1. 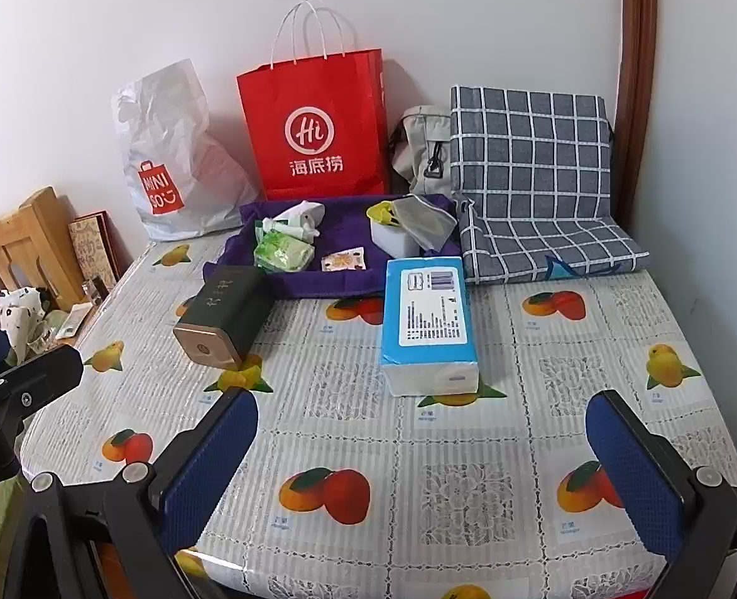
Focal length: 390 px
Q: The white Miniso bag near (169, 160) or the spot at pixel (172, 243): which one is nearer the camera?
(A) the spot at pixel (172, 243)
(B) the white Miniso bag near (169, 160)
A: (B)
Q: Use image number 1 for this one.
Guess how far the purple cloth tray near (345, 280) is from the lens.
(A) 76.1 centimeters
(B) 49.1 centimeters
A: (B)
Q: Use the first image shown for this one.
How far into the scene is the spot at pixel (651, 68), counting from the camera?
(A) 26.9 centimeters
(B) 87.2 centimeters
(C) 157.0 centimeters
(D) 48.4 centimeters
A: (D)
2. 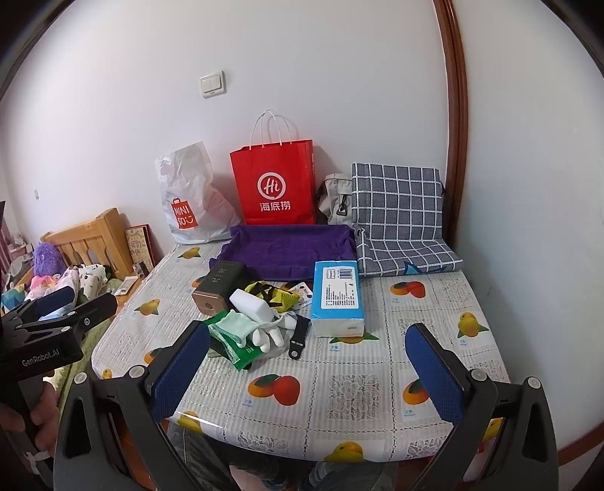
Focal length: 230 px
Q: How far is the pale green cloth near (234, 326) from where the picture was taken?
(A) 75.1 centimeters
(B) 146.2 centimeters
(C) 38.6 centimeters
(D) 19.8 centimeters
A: (C)
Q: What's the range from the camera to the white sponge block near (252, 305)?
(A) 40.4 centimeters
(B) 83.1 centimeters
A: (A)
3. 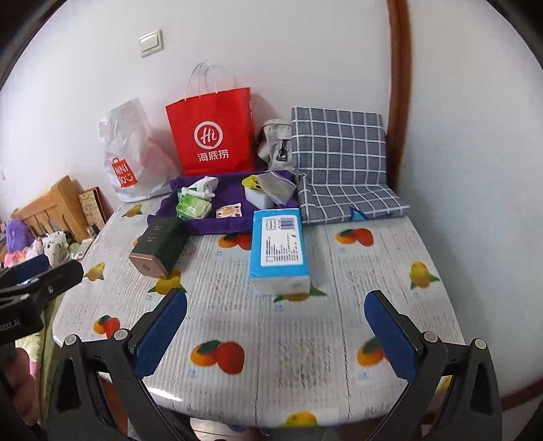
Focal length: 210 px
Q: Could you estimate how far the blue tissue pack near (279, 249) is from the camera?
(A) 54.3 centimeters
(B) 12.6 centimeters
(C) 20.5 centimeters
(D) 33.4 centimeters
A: (D)
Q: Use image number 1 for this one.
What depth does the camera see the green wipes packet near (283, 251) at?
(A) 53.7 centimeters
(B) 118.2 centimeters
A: (A)
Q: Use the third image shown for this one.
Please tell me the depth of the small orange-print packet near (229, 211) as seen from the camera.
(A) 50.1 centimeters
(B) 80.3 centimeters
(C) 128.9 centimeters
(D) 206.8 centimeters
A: (A)
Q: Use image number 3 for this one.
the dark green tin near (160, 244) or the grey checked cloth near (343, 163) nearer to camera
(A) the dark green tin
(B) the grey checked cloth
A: (A)
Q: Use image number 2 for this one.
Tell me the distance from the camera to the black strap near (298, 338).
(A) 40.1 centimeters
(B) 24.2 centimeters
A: (A)
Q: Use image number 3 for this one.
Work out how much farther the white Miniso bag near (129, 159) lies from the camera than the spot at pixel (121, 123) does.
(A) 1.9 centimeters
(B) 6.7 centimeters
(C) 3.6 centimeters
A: (B)
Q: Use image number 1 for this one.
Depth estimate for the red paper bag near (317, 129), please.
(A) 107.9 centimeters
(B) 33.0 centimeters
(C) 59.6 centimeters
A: (C)
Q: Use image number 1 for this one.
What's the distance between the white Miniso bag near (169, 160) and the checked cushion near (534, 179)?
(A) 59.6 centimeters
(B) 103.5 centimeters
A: (A)
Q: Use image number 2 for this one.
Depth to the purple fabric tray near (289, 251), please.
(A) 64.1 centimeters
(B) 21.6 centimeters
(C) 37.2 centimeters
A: (A)
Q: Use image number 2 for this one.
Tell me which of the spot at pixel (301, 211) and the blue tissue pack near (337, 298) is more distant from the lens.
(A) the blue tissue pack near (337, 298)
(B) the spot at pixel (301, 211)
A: (B)
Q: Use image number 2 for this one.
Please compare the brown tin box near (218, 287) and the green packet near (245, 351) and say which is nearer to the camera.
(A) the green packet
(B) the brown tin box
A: (A)
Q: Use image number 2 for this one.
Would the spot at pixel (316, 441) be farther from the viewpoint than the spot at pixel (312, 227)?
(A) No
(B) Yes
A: (A)
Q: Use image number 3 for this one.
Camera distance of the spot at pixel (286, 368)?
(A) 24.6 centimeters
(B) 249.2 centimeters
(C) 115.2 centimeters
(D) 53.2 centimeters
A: (A)
